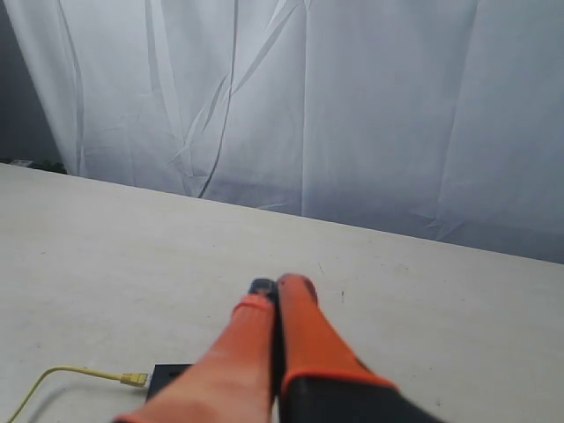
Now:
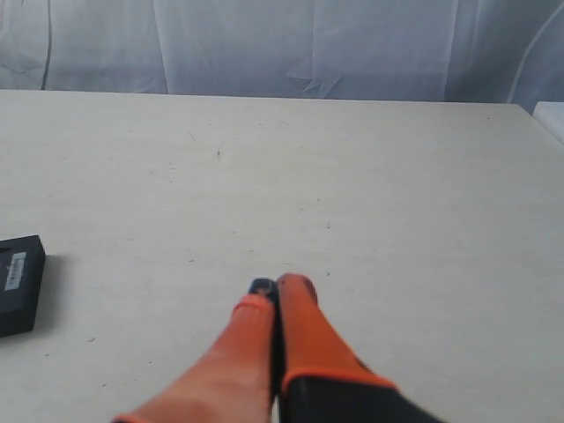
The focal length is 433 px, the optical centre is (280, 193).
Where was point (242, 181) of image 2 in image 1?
[361, 330]
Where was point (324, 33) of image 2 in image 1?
[452, 184]
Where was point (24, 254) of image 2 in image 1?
hidden
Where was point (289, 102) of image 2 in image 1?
[410, 243]
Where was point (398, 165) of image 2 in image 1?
[513, 341]
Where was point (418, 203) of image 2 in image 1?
[528, 393]
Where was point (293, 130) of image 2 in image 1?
[412, 279]
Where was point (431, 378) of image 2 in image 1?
out of view
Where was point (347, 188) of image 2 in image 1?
[459, 359]
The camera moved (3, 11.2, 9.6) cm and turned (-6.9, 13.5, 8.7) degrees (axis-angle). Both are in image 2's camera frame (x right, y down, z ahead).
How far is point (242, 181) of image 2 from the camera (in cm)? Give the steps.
Same point in image 1: (361, 330)
Lens distortion: small
With the camera's turn undone = (361, 330) rotated by (6.9, -13.5, -8.7) degrees = (272, 267)
Disparity in y = 267 − 181 = 86 px
Pixels from centre = 267 − 193 = 74 px
Depth = (focal length × move down − pixels from centre × move ahead) / disparity = (433 × 11.2 − 74 × 9.6) / 86 = (4849.6 − 710.4) / 86 = 4139.2 / 86 = 48.1 cm
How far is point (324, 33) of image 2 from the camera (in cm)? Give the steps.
Same point in image 1: (452, 184)
Lens distortion: small
With the camera's turn undone = (452, 184) rotated by (6.9, -13.5, -8.7) degrees = (337, 116)
Disparity in y = 116 − 33 = 83 px
Pixels from centre = 116 − 193 = -77 px
Depth = (focal length × move down − pixels from centre × move ahead) / disparity = (433 × 11.2 − (-77) × 9.6) / 83 = (4849.6 − (-739.2)) / 83 = 5588.8 / 83 = 67.3 cm
